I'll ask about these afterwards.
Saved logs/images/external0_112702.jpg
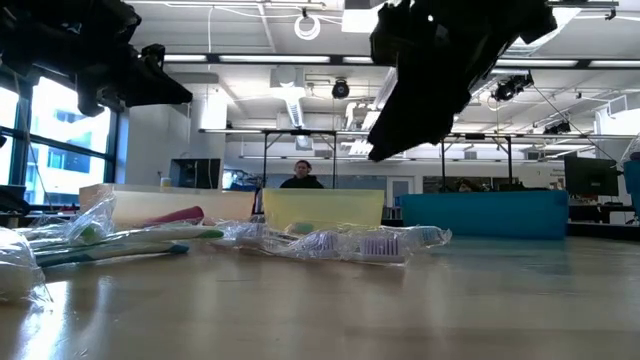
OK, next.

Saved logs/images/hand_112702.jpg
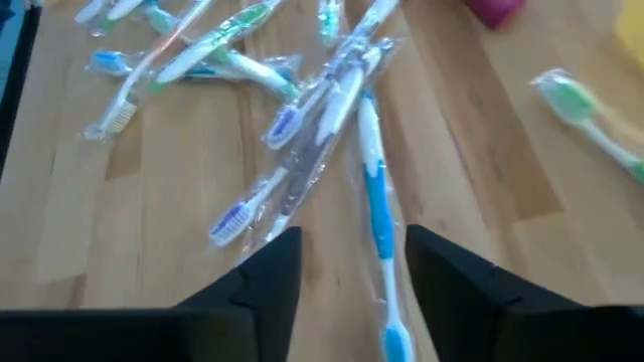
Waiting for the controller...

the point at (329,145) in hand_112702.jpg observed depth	22 cm
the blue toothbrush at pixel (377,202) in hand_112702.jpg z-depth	19 cm
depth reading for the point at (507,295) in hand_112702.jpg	6 cm
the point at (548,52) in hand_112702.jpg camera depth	22 cm
